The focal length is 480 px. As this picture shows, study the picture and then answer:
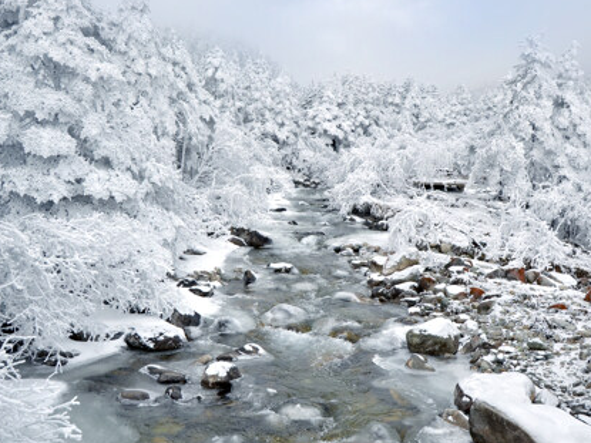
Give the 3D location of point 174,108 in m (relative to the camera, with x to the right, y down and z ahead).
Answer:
(-6.05, -5.62, 23.92)

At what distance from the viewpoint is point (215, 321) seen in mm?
14025

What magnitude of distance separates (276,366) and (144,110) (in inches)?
489

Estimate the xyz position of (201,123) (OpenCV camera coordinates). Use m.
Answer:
(-5.00, -5.23, 25.49)

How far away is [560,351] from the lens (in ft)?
35.7

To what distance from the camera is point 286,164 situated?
6073 cm

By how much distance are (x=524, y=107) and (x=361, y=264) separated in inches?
634

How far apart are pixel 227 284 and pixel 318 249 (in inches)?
290

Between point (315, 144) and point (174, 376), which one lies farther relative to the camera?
point (315, 144)

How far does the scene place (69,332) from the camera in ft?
37.9

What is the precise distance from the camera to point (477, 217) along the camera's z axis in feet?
87.7

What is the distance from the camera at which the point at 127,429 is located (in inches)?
345

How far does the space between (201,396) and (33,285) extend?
4.03 m

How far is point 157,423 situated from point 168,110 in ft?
51.1

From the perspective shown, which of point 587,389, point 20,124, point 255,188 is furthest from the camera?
point 255,188

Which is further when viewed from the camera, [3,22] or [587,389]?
[3,22]

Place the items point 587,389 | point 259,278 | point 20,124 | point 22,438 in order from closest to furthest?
point 22,438
point 587,389
point 20,124
point 259,278

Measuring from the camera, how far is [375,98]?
68.0m

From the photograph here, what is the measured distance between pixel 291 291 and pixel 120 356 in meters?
7.18

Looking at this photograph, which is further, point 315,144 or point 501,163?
point 315,144

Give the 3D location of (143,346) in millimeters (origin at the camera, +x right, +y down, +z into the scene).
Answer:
(-3804, 3127, 11957)

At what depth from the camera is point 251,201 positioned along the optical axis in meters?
24.0

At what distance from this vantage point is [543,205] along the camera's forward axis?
22990 millimetres
